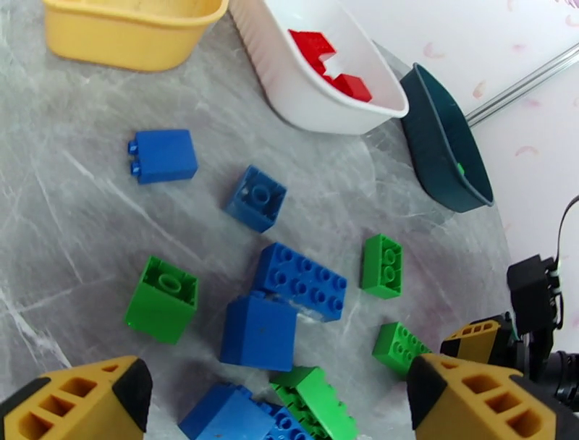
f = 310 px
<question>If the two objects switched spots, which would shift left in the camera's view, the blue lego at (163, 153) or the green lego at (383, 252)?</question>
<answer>the green lego</answer>
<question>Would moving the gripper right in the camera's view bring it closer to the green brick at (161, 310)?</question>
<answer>no</answer>
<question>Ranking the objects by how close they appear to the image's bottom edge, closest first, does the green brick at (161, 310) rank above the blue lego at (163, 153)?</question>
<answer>yes</answer>
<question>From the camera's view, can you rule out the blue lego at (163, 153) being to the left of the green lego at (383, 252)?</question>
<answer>no</answer>
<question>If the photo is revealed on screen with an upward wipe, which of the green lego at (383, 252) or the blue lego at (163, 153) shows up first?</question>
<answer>the green lego</answer>
